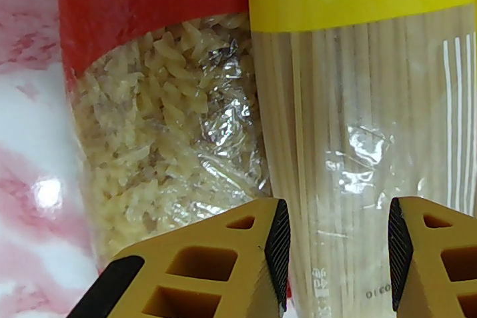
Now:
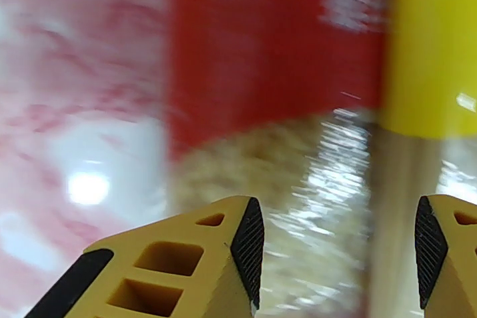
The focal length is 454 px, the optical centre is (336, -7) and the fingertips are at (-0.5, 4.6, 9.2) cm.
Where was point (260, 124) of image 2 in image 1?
[137, 37]
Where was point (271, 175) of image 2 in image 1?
[155, 90]
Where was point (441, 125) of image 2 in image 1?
[302, 19]
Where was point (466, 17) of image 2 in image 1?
out of view
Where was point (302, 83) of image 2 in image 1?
out of view
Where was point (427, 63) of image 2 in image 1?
out of view
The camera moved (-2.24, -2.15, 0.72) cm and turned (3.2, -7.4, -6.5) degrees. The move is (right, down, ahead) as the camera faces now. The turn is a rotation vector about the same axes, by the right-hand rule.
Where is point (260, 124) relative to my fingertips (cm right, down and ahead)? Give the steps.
Same point in image 1: (137, 37)
Lens distortion: small
With the camera's turn undone = (137, 37) rotated by (-3.2, 7.4, 6.5) degrees = (198, 41)
Disparity in y = 41 − 124 = -83 px
Pixels from centre = 41 − (-7) = 48 px
Depth = (focal length × move down − pixels from centre × move ahead) / disparity = (454 × (-2.15) − 48 × 0.72) / (-83) = (-976.1 − 34.56) / (-83) = -1010.66 / (-83) = 12.2 cm
Right of the camera ≈ -2.1 cm
Down from the camera ≈ 3.7 cm
From the fingertips = (right, down, depth) − fingertips = (-2.1, 3.7, 12.2) − (-0.5, 4.6, 9.2) = (-1.6, -0.9, 3.0) cm
Is that point where the fingertips would close? no
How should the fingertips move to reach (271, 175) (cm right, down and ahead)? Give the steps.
Same point in image 1: (155, 90)
Lens distortion: too large to triangulate
Depth ≈ 12.0 cm
Right of the camera ≈ -1.9 cm
Down from the camera ≈ 5.2 cm
From the fingertips = (right, down, depth) − fingertips = (-1.9, 5.2, 12.0) − (-0.5, 4.6, 9.2) = (-1.4, 0.6, 2.8) cm
Is that point where the fingertips would close? no
